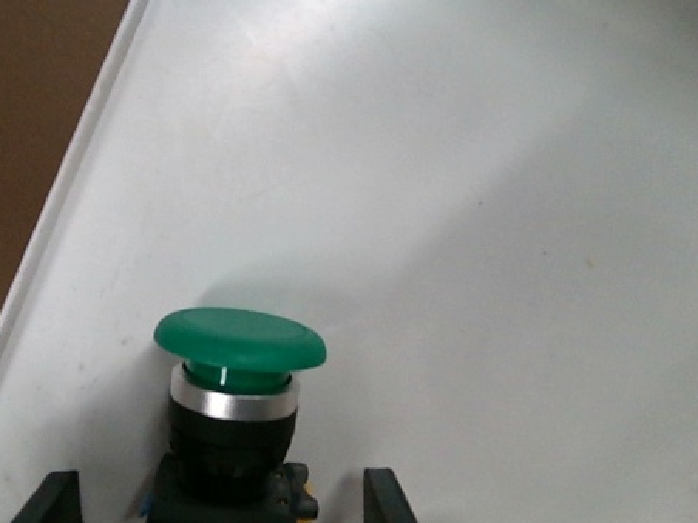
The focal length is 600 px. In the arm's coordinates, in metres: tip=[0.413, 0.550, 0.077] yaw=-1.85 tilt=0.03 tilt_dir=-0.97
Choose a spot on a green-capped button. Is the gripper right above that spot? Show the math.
Green-capped button: pixel (243, 352)
Where the gripper would land: (222, 491)
Gap right in the picture ≈ 0.006 m
Gap up in the picture ≈ 0.047 m
Picture right, in the arm's axes = (cos(yaw), sin(yaw)) = (cos(-1.85), sin(-1.85)) = (-0.276, -0.961)
Picture up, in the arm's axes = (-sin(yaw), cos(yaw)) = (0.961, -0.276)
Move = gap right × picture right + gap up × picture up = 0.006 × (-0.276, -0.961) + 0.047 × (0.961, -0.276) = (0.044, -0.019) m
Goal = tip + move = (0.413, 0.550) + (0.044, -0.019) = (0.457, 0.531) m
Length of the move = √(0.044² + (-0.019)²) = 0.048 m
Lined up (within 0.02 m)? 0.048 ≥ 0.02, so no
